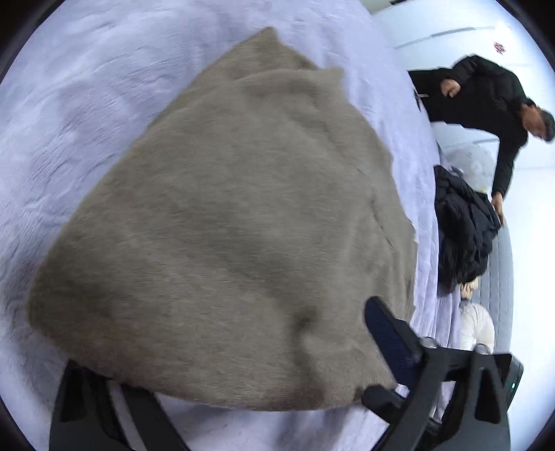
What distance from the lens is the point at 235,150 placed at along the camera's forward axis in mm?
109

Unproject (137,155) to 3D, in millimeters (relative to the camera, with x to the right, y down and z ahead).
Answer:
(-63, -37, 76)

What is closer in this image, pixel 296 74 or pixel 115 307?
pixel 115 307

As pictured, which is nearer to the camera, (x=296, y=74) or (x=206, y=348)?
(x=206, y=348)

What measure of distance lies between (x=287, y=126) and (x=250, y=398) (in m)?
0.175

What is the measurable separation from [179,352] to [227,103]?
0.134 metres

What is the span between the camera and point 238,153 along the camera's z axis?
0.365 feet

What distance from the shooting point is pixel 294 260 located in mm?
139

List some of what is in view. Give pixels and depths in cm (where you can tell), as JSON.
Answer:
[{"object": "pale textured bedspread", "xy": [69, 103]}, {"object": "folded taupe sweater", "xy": [236, 243], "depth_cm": 11.1}]

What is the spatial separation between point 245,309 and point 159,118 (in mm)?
111

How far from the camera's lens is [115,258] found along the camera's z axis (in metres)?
0.070

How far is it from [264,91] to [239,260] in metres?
0.113

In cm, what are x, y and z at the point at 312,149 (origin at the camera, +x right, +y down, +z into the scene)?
(2.6, -6.7, 15.2)

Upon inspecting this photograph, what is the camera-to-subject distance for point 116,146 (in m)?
0.072

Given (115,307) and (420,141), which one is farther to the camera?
(420,141)

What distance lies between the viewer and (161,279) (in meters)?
0.085

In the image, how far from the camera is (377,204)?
0.732 ft

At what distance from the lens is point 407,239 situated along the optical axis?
29.1 cm
